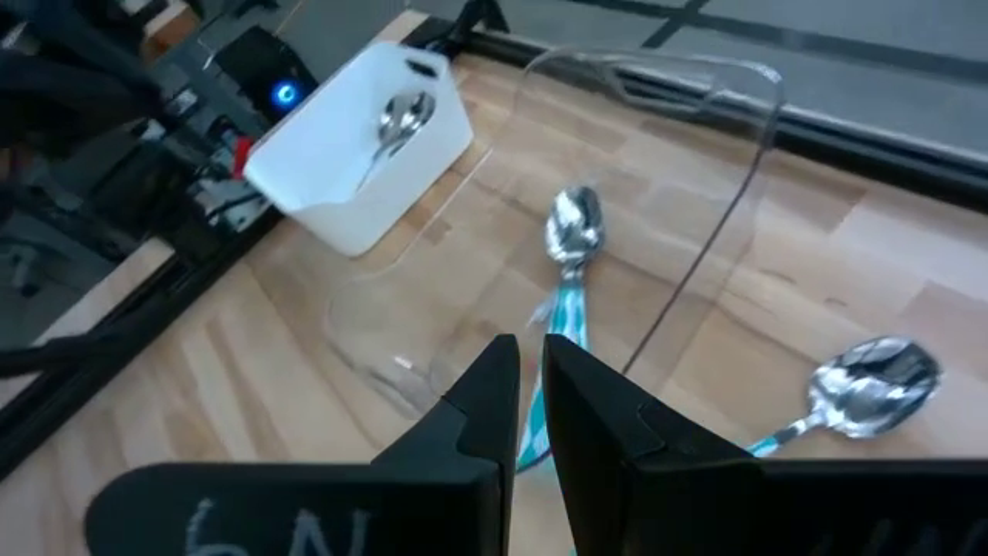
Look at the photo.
**Would a 100 mm slot accommodate the white bin at (358, 155) widthwise? Yes or no?**
No.

**What's the depth of the white bin at (358, 155) in this frame in mm? Digits only.**
560

